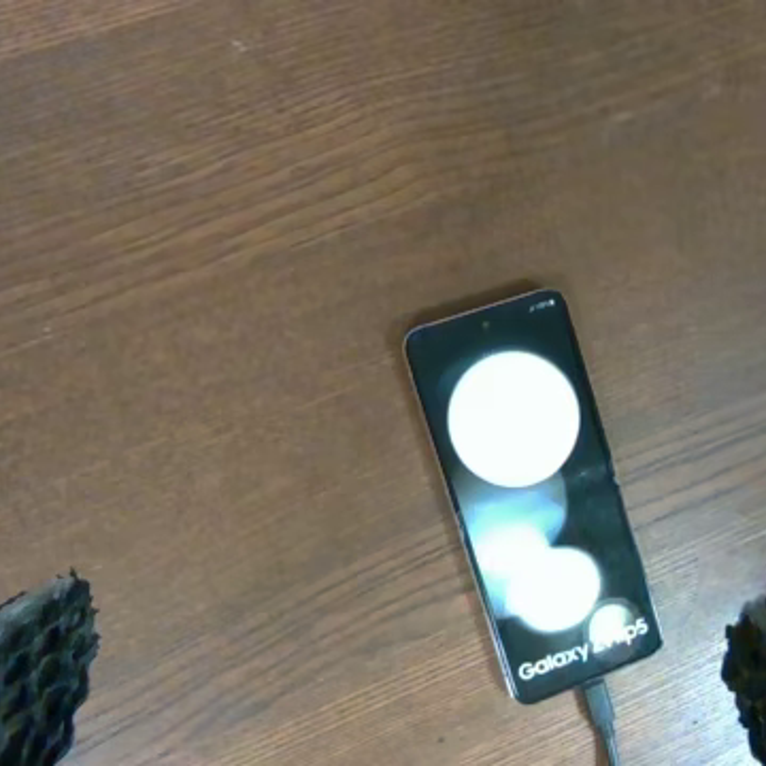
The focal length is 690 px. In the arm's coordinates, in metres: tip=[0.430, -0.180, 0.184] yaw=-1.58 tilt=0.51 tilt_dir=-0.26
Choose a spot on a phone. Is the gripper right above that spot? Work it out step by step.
Phone: pixel (494, 358)
Where the gripper would land: (359, 483)
Error right in the image ~ 0.054 m
Error up in the image ~ 0.051 m
Image right, in the arm's axes = (cos(yaw), sin(yaw)) = (cos(-1.58), sin(-1.58)) = (-0.009, -1.000)
Image up, in the arm's axes = (-sin(yaw), cos(yaw)) = (1.000, -0.009)
Move = error right * image right + error up * image up = 0.054 * (-0.009, -1.000) + 0.051 * (1.000, -0.009) = (0.051, -0.054) m
Target = tip + move = (0.430, -0.180) + (0.051, -0.054) = (0.481, -0.234) m
Distance to move = sqrt(0.051**2 + (-0.054)**2) = 0.074 m
Lined up (within 0.02 m)? 0.074 >= 0.02, so no
